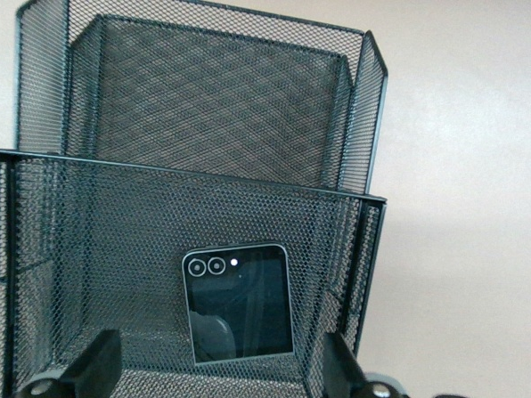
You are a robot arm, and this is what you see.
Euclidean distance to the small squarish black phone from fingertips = 7.2 cm
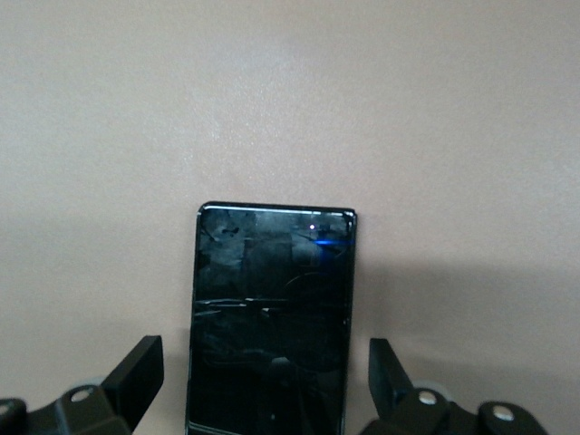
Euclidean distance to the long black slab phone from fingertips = 1.9 cm
